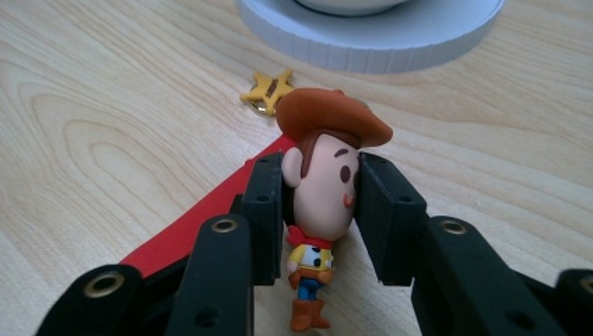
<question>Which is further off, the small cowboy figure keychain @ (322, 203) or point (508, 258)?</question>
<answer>Point (508, 258).</answer>
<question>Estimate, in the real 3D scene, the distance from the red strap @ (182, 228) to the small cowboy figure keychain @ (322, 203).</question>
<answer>4.9 cm.</answer>
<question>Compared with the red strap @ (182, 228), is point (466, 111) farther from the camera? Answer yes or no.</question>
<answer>Yes.</answer>
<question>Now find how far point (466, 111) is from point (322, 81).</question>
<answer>7.1 cm.</answer>
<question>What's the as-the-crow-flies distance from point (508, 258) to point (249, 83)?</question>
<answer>13.6 cm.</answer>
